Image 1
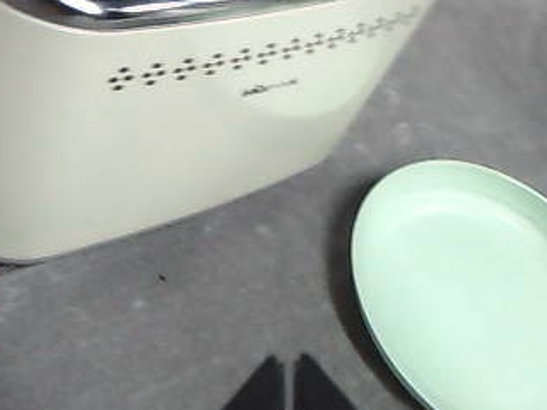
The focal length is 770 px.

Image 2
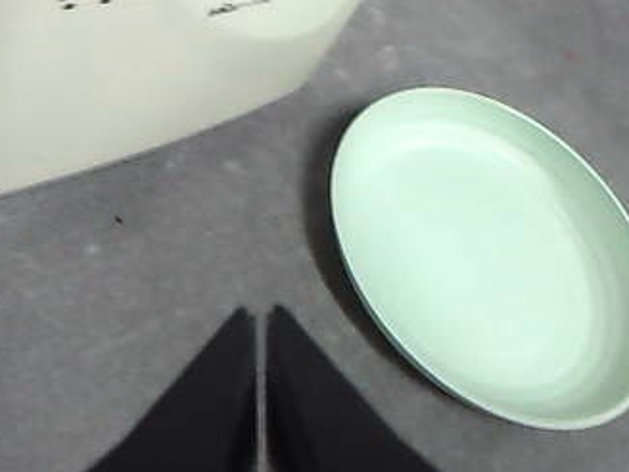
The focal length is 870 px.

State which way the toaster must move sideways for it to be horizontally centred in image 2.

Right.

